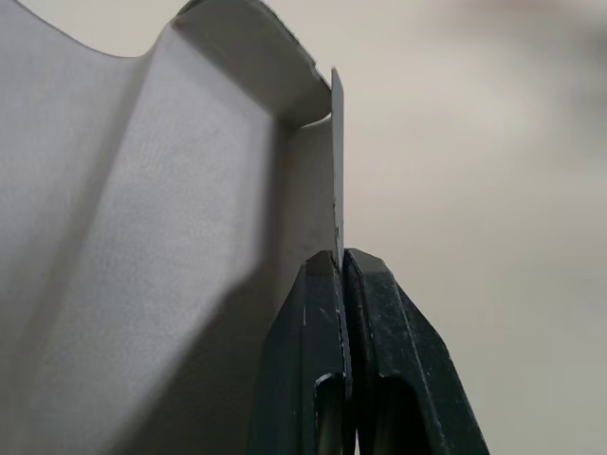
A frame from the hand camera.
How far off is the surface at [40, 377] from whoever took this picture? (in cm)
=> Depth: 6.7 centimetres.
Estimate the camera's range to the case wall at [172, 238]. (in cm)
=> Its depth is about 9.4 centimetres.
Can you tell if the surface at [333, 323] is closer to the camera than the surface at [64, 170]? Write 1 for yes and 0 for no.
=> 1
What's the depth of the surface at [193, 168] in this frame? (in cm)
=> Its depth is about 10.9 centimetres.
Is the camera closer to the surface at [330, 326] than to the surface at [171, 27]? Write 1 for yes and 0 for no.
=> 1
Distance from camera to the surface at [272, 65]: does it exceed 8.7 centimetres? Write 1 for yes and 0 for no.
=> 1
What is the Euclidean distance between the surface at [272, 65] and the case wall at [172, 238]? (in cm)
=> 7.2 centimetres or so.
